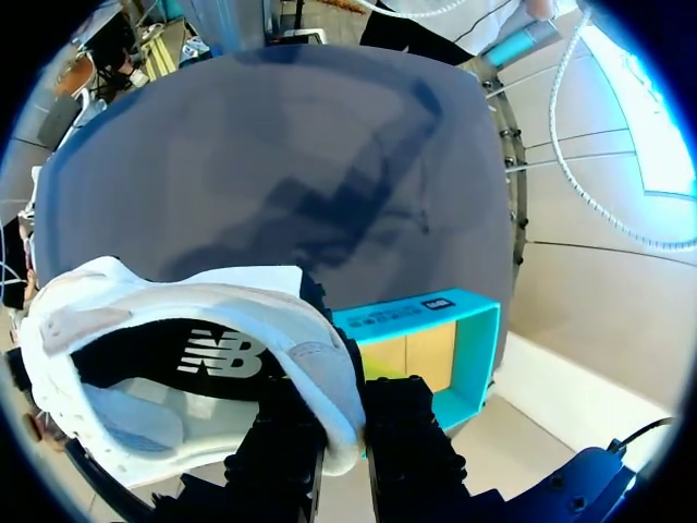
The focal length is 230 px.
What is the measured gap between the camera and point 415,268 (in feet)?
1.563

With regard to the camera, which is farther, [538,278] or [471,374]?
[538,278]

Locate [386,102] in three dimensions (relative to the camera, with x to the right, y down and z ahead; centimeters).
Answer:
(8.9, -36.7, 41.7)

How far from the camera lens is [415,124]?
438mm

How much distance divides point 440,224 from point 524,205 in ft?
5.365

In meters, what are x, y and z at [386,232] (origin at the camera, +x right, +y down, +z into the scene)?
(0.079, -0.068, 0.453)

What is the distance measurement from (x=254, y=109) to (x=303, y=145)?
0.140 meters

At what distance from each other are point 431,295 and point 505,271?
28.6cm

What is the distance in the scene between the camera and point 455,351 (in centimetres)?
52.6

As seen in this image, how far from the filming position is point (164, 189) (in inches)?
13.51

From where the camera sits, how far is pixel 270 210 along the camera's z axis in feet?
1.314

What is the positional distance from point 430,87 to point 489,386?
2.186 meters

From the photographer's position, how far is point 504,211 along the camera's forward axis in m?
0.522

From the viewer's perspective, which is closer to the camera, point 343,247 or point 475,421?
point 343,247

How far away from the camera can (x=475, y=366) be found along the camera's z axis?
0.447 metres

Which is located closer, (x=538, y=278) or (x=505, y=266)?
(x=505, y=266)

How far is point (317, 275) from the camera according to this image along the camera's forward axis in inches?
17.08
